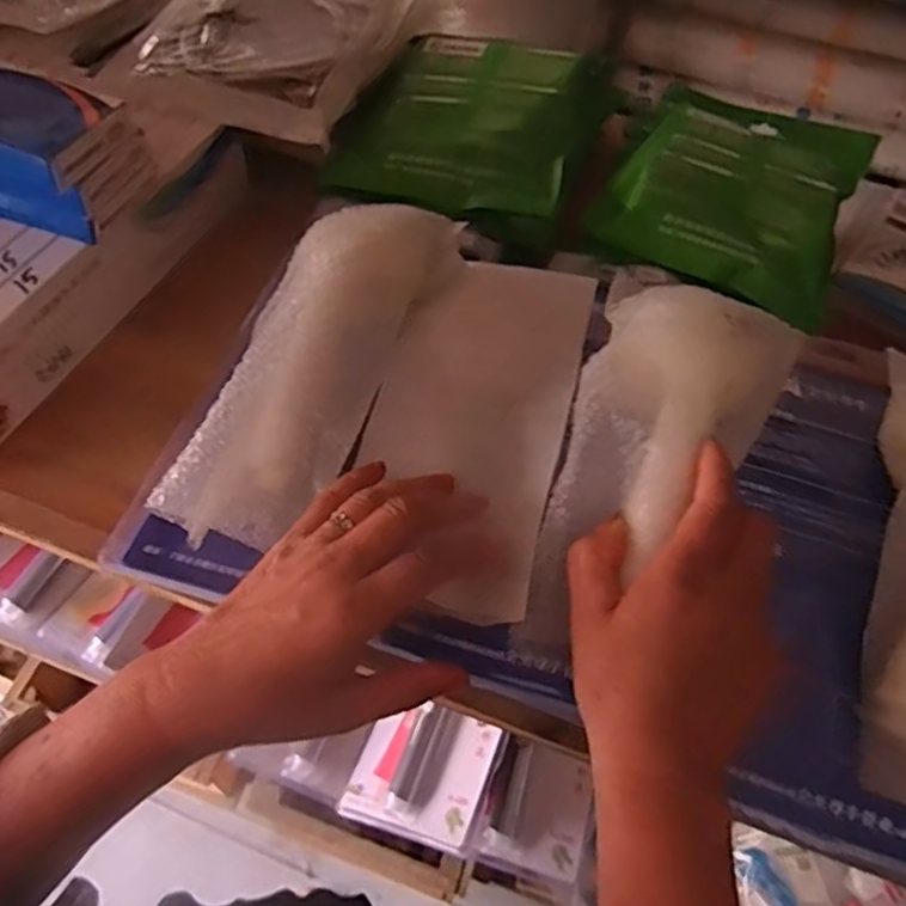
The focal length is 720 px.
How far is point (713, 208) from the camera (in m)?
0.554
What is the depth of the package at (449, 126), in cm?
59.1
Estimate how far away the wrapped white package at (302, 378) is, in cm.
40.7
